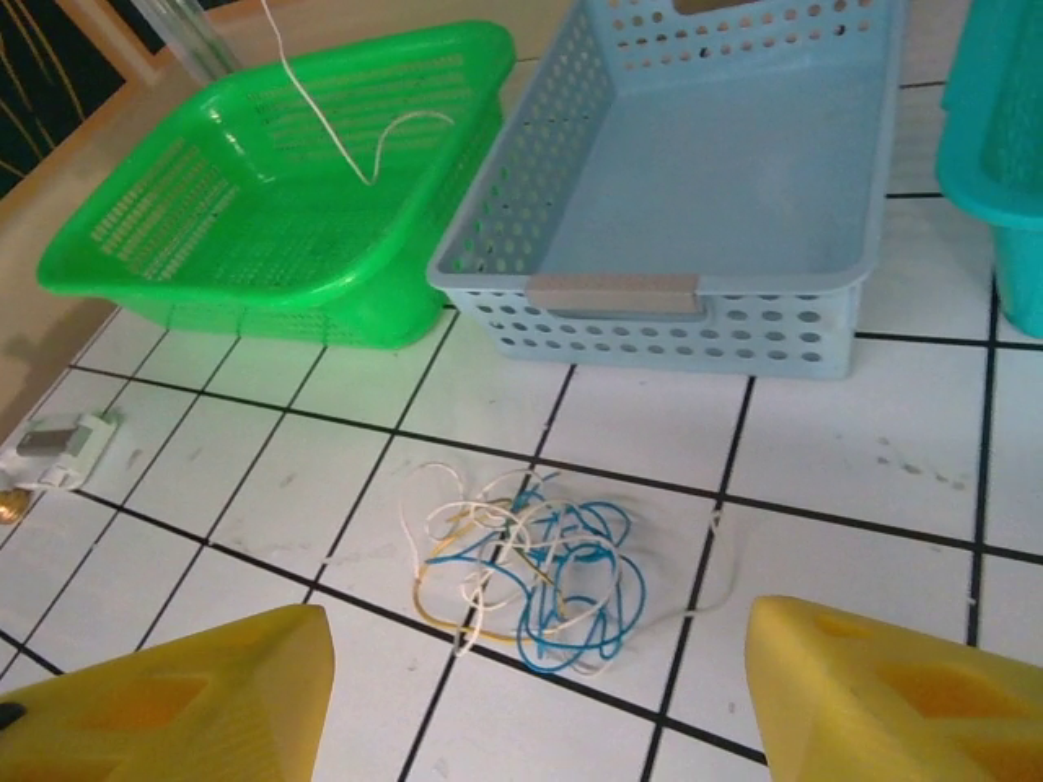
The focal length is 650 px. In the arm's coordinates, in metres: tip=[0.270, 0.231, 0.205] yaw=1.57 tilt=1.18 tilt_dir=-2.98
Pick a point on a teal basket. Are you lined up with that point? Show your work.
Teal basket: pixel (990, 153)
Where the gripper would land if lowered straight down: below the image
Error right in the image ≈ 0.149 m
Error up in the image ≈ 0.185 m
Image right, in the arm's axes = (cos(yaw), sin(yaw)) = (cos(1.57), sin(1.57)) = (0.001, 1.000)
Image up, in the arm's axes = (-sin(yaw), cos(yaw)) = (-1.000, 0.001)
Move = error right * image right + error up * image up = 0.149 * (0.001, 1.000) + 0.185 * (-1.000, 0.001) = (-0.185, 0.149) m
Target = tip + move = (0.270, 0.231) + (-0.185, 0.149) = (0.085, 0.380) m
Distance to move = sqrt((-0.185)^2 + 0.149^2) = 0.238 m
Lined up (within 0.02 m)? 0.238 >= 0.02, so no
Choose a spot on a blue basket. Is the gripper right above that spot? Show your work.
Blue basket: pixel (672, 210)
Where the gripper would land if lowered straight down: below the image
Error right in the image ≈ 0.035 m
Error up in the image ≈ 0.322 m
Image right, in the arm's axes = (cos(yaw), sin(yaw)) = (cos(1.57), sin(1.57)) = (0.001, 1.000)
Image up, in the arm's axes = (-sin(yaw), cos(yaw)) = (-1.000, 0.001)
Move = error right * image right + error up * image up = 0.035 * (0.001, 1.000) + 0.322 * (-1.000, 0.001) = (-0.322, 0.035) m
Target = tip + move = (0.270, 0.231) + (-0.322, 0.035) = (-0.052, 0.266) m
Distance to move = sqrt((-0.322)^2 + 0.035^2) = 0.324 m
Lined up (within 0.02 m)? 0.324 >= 0.02, so no
